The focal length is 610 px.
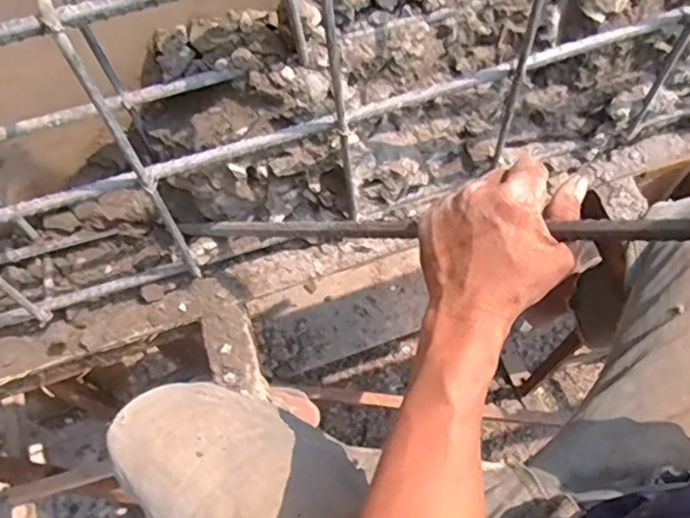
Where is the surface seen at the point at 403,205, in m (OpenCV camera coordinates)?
(0.063, -0.057, 0.650)

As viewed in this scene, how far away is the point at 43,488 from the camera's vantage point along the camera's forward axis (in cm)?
172.6

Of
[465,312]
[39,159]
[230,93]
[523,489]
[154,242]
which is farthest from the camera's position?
[154,242]

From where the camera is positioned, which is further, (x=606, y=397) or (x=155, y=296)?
(x=155, y=296)

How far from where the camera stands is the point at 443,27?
0.543m

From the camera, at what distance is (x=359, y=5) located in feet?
1.723

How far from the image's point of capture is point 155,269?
2.060 feet

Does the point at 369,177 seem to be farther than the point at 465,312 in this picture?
Yes

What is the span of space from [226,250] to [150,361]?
1197mm

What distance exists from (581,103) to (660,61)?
0.084 metres

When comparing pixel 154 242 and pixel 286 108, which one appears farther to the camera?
pixel 154 242

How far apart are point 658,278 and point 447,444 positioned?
0.355 m

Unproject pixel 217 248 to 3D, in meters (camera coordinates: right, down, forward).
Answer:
(-0.129, -0.011, 0.617)

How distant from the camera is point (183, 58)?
0.514 meters

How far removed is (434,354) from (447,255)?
0.219ft

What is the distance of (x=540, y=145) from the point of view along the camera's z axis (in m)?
0.651

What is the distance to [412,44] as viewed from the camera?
53.6 cm

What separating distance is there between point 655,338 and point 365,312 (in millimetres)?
1256

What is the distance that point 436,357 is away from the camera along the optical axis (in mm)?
383

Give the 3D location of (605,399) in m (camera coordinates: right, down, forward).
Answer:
(0.232, 0.125, 0.531)

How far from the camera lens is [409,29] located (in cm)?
52.8

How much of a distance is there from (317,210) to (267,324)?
1192 millimetres

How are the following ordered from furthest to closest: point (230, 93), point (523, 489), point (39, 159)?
point (39, 159)
point (230, 93)
point (523, 489)
